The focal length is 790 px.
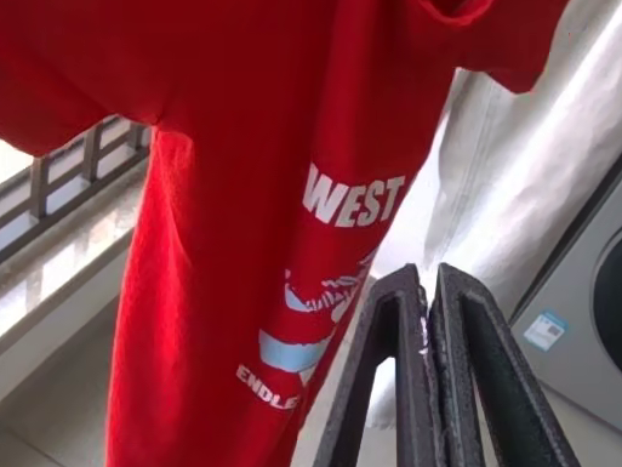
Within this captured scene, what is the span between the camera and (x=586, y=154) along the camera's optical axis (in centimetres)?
74.6

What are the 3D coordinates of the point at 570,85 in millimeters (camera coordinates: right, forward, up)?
(242, 732, 137)

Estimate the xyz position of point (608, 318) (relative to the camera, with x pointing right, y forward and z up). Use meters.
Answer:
(0.582, 1.489, -0.165)

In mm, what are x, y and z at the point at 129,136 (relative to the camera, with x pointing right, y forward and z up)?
(-322, 1448, 170)

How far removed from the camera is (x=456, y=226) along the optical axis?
0.891m

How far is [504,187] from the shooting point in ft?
2.652

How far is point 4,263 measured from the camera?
3.988 ft

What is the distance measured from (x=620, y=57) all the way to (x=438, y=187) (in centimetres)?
25.7

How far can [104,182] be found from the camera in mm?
1379

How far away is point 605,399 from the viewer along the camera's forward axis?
1.625 metres

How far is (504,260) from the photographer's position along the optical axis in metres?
0.848

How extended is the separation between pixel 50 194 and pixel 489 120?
79.2cm

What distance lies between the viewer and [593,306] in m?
1.492

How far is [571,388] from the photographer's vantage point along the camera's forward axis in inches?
65.11
